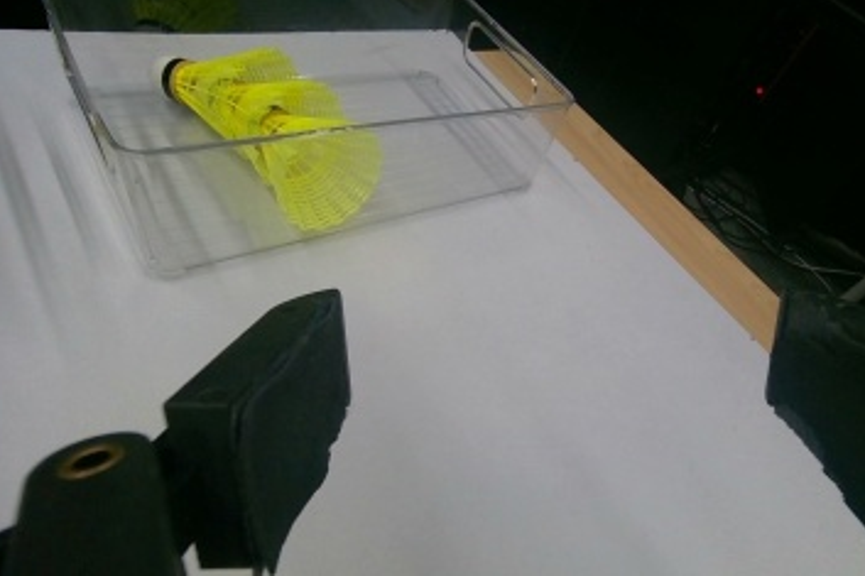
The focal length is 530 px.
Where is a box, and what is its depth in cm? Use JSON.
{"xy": [405, 50], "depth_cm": 47.4}
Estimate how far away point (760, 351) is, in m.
0.372
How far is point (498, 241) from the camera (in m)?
0.355
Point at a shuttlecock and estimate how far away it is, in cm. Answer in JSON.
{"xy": [314, 155], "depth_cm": 25.3}
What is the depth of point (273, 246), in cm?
29.0
